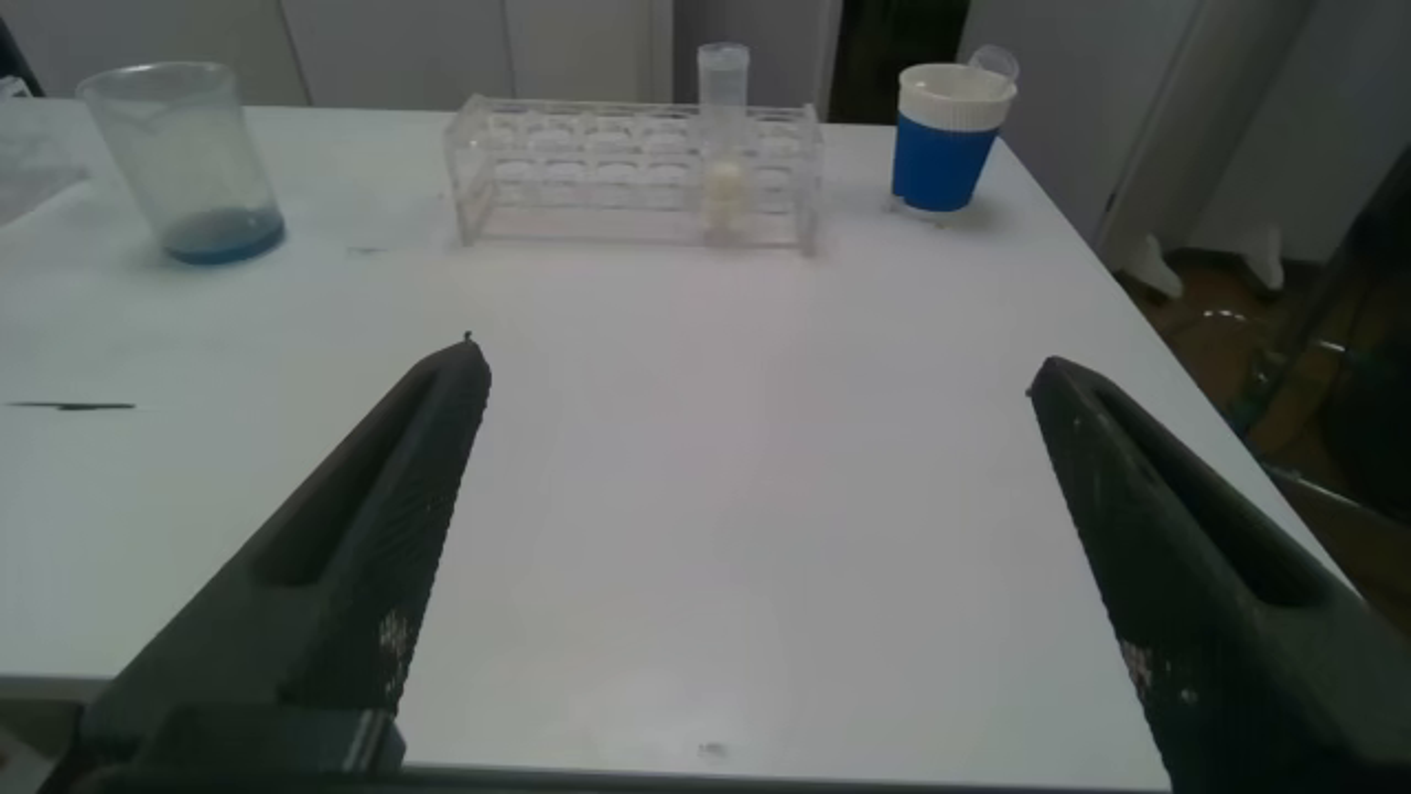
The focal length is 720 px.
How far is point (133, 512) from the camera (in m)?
0.306
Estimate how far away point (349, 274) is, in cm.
45.0
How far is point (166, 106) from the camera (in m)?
0.392
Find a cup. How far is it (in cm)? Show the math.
Location: (164, 106)
Edges: (149, 64), (216, 262)
Size in the image = sqrt((216 - 149)^2 + (262 - 64)^2) = 209 px
Real size: about 12.2 cm
Distance from the camera = focal length * real size / size in the image = 720 * 12.2 / 209 = 42.0 cm
